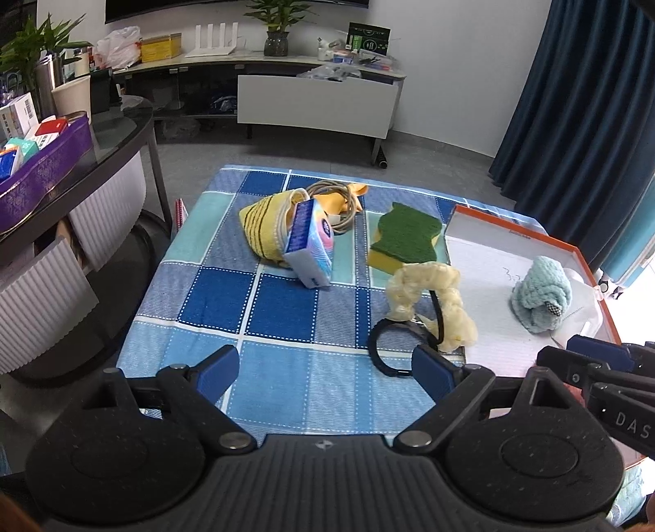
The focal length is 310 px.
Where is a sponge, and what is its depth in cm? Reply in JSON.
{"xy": [408, 233], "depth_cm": 33.0}
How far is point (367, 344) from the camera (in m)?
0.257
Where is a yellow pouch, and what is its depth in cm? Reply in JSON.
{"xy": [267, 220], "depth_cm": 29.0}
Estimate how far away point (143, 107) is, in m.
0.487
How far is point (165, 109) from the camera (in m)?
1.147
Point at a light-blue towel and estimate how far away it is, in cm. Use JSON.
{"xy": [540, 298], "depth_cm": 25.8}
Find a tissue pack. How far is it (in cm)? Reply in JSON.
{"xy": [310, 246], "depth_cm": 25.8}
